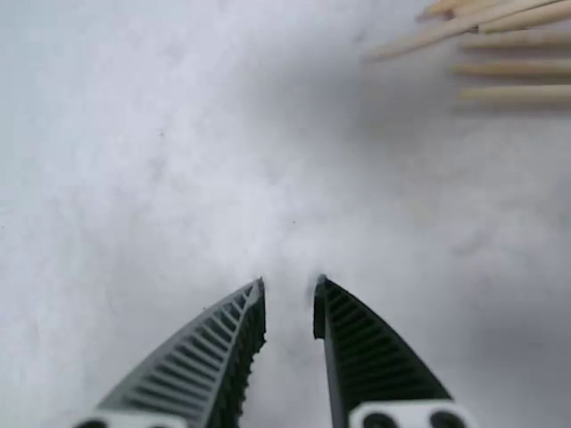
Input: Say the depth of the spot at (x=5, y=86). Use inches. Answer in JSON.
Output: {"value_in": 8.7}
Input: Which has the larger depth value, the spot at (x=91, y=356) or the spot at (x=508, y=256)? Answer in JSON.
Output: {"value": "spot at (x=91, y=356)"}
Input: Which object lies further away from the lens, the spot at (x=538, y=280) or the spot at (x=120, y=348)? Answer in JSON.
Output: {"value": "spot at (x=120, y=348)"}
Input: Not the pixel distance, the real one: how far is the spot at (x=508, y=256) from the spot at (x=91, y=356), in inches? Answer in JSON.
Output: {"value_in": 6.4}
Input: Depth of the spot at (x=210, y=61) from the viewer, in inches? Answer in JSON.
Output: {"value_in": 7.1}
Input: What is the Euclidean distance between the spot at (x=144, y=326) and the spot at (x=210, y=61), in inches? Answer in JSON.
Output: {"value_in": 4.6}
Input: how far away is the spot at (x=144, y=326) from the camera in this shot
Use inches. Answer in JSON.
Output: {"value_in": 6.4}
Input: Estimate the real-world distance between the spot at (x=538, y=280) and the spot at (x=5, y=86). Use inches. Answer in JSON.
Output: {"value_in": 10.5}
